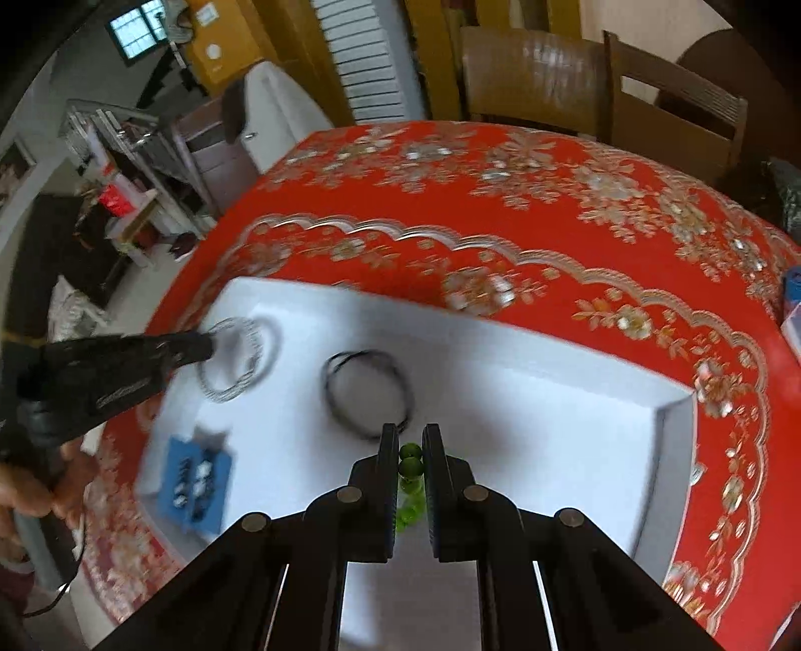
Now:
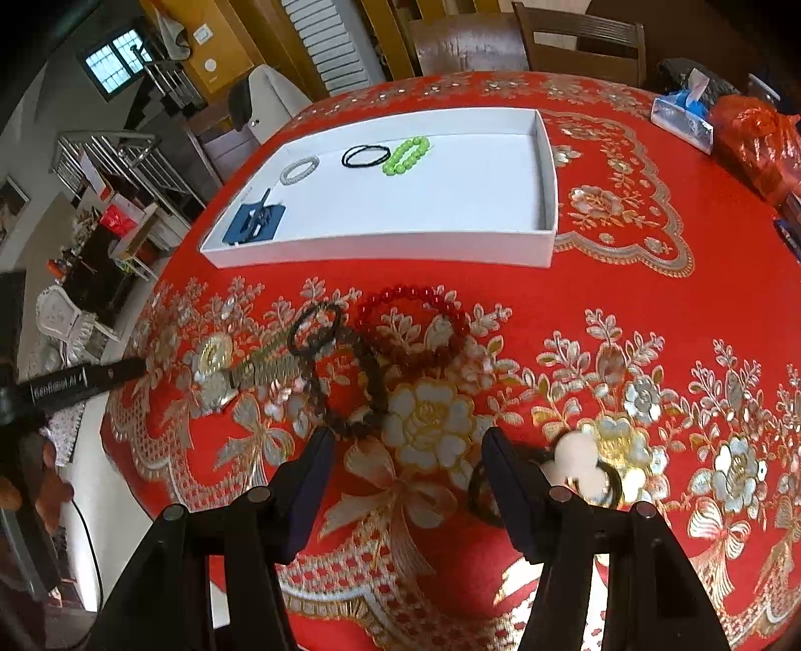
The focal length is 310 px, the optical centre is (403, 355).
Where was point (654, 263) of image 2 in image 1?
out of view
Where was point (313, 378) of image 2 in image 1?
out of view
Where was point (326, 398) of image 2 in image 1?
out of view
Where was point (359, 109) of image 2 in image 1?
[373, 181]
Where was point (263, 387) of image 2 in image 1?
out of view
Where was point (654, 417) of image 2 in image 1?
out of view
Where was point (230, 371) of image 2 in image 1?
out of view
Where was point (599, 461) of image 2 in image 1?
out of view
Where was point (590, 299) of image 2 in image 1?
out of view
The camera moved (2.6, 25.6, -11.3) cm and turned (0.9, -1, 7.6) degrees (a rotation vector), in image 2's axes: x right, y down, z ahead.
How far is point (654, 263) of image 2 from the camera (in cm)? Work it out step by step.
Same point in image 1: out of view, so can't triangulate
Depth by eye ≈ 16.1 cm
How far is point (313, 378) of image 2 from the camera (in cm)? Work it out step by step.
Same point in image 1: out of view, so can't triangulate
Depth by eye ≈ 19.7 cm
